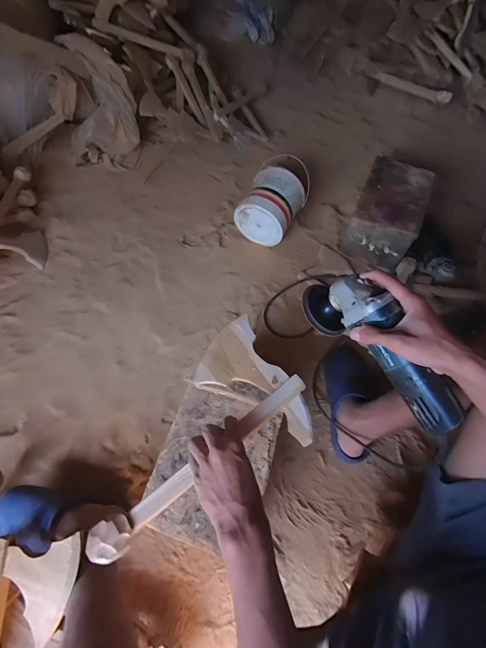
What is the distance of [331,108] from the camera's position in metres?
1.33

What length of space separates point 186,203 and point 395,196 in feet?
2.39

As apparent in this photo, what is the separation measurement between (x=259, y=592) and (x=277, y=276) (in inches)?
32.73

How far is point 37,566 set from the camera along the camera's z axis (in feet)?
1.63

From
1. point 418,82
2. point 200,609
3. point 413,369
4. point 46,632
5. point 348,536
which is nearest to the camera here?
point 413,369

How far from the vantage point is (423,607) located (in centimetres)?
36.4

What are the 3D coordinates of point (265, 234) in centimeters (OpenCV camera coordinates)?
(7.7, -30.3, 101.9)

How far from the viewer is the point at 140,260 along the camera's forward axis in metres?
1.02

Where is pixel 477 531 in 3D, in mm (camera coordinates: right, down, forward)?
(305, 269, 389)

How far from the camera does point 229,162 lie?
1.22 meters

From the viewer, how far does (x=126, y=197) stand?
1154 mm

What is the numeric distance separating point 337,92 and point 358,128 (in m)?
0.21

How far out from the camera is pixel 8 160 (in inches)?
42.95

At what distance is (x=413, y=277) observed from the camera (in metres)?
0.99

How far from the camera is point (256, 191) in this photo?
0.94 m

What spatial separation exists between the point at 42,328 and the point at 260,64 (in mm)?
1610

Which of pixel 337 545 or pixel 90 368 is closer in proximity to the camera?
pixel 337 545

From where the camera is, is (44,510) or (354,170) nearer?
(44,510)

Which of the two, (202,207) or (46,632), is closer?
(46,632)

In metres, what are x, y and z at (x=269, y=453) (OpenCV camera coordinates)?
(0.052, 0.254, 0.590)

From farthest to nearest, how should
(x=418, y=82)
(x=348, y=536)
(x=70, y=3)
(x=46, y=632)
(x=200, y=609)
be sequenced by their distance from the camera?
(x=418, y=82), (x=70, y=3), (x=348, y=536), (x=200, y=609), (x=46, y=632)

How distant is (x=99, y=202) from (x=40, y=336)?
1.839 ft

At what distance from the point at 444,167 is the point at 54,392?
69.72 inches
